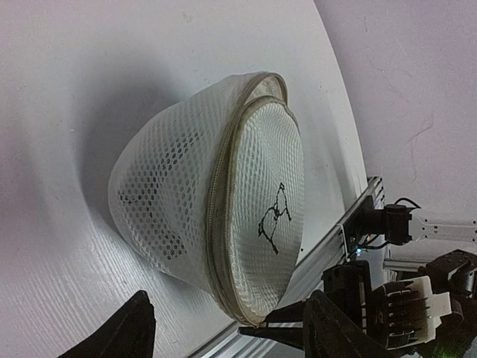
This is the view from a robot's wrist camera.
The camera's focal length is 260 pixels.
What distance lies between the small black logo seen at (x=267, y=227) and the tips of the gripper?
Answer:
Around 8.6 centimeters.
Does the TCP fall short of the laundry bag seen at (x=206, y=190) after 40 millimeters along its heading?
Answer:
Yes.
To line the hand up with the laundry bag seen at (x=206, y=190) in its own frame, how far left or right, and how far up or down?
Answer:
1.3 centimeters left / 2.4 centimeters up.
